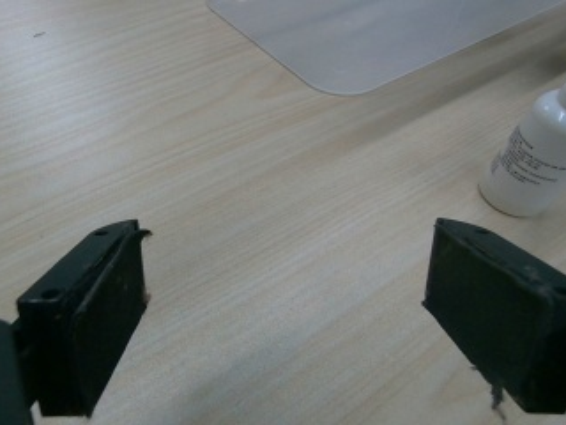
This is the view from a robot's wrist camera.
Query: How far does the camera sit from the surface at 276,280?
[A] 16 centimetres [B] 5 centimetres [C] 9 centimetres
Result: [A]
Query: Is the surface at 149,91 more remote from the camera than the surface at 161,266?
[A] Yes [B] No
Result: [A]
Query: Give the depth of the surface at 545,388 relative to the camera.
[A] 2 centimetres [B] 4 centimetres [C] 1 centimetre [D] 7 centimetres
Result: [D]
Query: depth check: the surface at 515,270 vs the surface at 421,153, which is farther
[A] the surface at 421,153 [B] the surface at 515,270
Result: [A]
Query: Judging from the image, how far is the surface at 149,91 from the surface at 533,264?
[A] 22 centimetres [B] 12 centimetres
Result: [A]
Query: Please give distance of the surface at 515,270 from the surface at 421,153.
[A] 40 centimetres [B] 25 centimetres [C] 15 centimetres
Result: [C]
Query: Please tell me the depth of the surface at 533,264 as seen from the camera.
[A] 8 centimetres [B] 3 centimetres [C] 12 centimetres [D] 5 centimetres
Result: [A]
